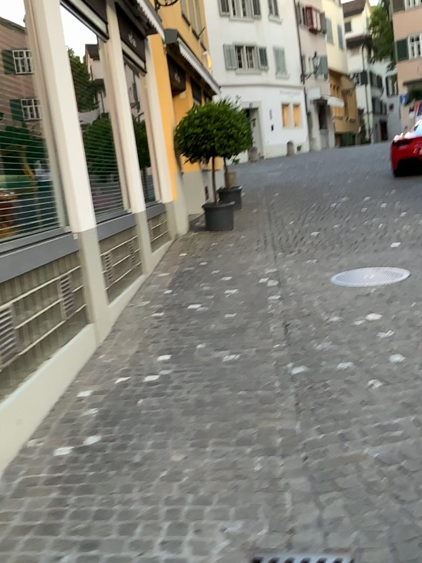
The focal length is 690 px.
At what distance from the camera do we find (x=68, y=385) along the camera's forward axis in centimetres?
451

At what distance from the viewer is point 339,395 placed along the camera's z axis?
390 cm

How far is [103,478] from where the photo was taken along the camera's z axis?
314 centimetres

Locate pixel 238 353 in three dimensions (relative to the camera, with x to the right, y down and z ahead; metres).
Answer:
(0.20, 0.50, 4.83)

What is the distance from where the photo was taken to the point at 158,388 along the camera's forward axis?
4.29m

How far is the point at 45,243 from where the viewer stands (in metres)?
4.48

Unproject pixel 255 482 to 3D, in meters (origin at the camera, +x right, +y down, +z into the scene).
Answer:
(0.19, 0.88, 3.02)

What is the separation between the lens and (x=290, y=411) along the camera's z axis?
3765mm

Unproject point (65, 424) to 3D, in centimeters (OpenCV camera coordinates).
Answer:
(-83, 81, 386)

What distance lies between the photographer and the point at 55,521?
9.07 ft

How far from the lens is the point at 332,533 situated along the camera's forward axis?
257 cm

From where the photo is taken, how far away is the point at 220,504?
2.84 meters
